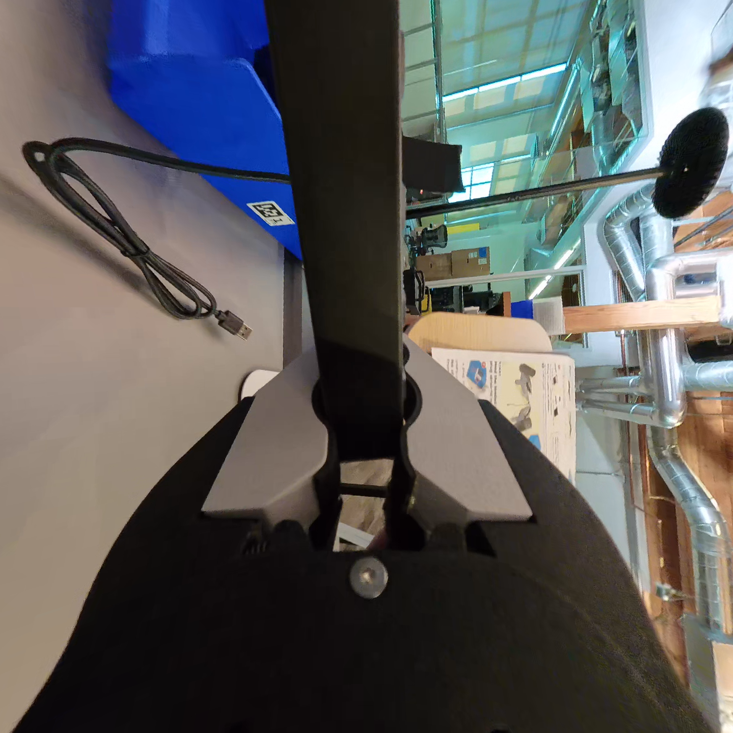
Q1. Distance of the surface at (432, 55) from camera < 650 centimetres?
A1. yes

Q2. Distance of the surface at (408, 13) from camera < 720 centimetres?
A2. yes

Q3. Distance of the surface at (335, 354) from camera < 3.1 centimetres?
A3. no

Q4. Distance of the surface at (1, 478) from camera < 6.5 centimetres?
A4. no

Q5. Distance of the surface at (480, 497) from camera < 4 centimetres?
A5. no

